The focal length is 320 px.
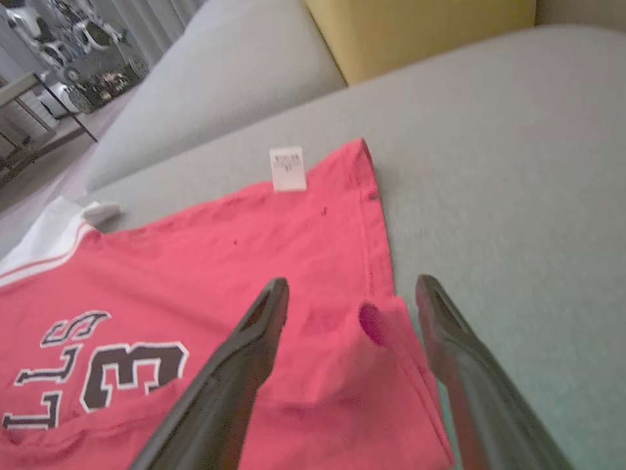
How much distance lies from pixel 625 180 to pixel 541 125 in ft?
0.255

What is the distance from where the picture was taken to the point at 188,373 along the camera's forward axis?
7.61 inches

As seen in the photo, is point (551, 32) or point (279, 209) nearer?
point (279, 209)

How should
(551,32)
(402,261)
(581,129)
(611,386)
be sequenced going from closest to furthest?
(611,386)
(402,261)
(581,129)
(551,32)

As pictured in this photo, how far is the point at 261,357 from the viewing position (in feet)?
0.276

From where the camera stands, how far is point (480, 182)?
0.214 m

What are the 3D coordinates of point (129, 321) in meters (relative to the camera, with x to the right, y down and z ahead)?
(-0.131, 0.062, 0.239)

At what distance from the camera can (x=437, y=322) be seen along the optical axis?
84 mm

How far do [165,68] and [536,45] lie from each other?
97.6 centimetres

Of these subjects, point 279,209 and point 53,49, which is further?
point 53,49

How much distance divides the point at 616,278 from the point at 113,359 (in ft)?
0.999

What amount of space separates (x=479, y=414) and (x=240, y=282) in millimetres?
181

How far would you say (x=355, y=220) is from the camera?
0.222 metres

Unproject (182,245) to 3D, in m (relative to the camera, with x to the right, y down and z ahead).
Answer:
(-0.106, 0.009, 0.277)

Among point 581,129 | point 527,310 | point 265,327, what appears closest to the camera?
point 265,327

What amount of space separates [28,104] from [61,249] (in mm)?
3381

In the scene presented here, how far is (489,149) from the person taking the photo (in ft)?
0.765

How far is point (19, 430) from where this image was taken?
22.2cm

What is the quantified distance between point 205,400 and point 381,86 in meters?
0.394

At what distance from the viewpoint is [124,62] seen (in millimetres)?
2990

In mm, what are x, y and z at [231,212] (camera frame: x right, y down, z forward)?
(-67, -18, 280)

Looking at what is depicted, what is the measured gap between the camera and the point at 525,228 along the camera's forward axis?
0.585ft

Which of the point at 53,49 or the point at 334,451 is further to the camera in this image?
the point at 53,49
